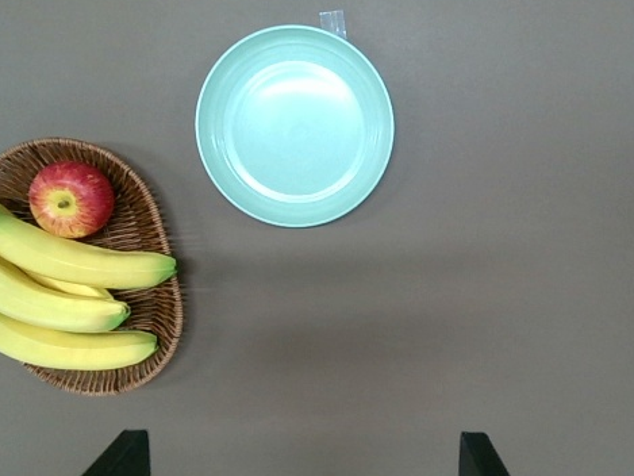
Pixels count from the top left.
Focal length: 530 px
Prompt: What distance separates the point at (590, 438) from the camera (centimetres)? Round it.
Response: 59

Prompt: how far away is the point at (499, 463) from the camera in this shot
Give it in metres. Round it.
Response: 0.13

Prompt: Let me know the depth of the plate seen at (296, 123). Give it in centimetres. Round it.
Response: 54

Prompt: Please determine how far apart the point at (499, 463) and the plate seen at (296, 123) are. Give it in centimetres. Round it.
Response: 45

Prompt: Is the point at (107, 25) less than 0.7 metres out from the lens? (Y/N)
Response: Y

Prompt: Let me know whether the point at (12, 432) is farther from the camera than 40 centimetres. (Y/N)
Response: Y

